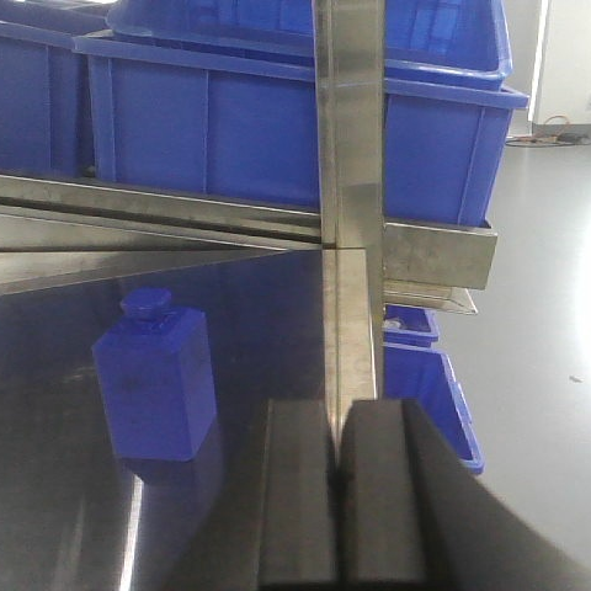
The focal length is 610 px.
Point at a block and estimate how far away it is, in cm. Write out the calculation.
Pixel: (156, 376)
Endpoints: (143, 288), (164, 461)
Size in pixels = √((164 - 143)² + (461 - 288)²) = 174 px
Physical size ≈ 9.2 cm
Depth = focal length · physical size / size in pixels = 610 · 9.2 / 174 = 32.3 cm
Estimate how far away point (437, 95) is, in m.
0.61
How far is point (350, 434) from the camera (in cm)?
10.3
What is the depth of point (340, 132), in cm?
56.7
